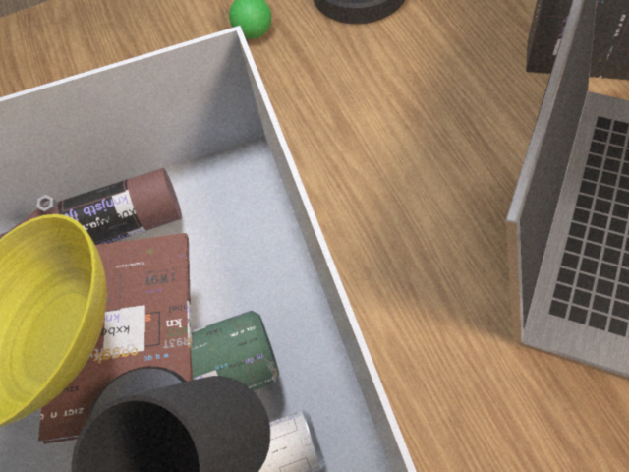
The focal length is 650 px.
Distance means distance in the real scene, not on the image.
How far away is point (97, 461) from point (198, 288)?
303 mm

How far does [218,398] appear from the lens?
1.406 feet

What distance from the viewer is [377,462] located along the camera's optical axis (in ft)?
1.931

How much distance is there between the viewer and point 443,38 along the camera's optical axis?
849 millimetres

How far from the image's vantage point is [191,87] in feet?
2.273

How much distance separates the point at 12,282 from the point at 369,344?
34.3 cm

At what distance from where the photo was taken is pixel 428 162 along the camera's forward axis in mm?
752

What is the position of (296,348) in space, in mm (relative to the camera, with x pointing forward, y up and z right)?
(652, -113, -18)

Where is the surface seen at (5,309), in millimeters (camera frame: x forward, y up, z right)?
(613, -68, -286)

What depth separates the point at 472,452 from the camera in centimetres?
58.6

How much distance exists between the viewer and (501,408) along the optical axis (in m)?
0.603

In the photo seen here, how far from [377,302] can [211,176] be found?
0.254 metres

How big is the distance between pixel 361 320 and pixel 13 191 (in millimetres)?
413

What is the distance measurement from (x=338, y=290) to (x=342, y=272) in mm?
198

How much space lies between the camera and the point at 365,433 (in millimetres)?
603

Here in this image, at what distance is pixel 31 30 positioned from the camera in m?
0.939

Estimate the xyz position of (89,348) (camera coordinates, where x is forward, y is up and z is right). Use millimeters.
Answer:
(516, -88, -175)
